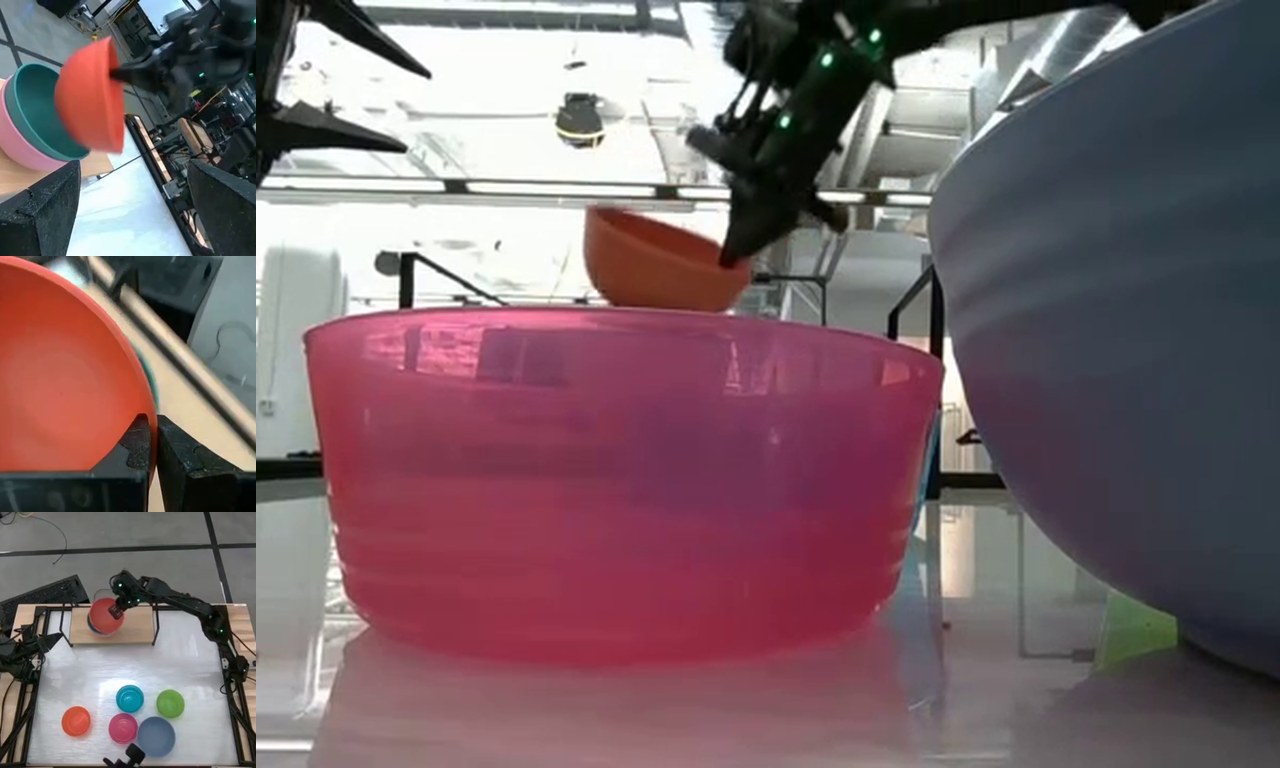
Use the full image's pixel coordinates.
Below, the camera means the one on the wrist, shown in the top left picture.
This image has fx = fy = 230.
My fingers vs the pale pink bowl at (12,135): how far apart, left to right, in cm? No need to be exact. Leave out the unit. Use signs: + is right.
-11

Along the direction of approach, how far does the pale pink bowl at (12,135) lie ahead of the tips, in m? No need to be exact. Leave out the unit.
0.12

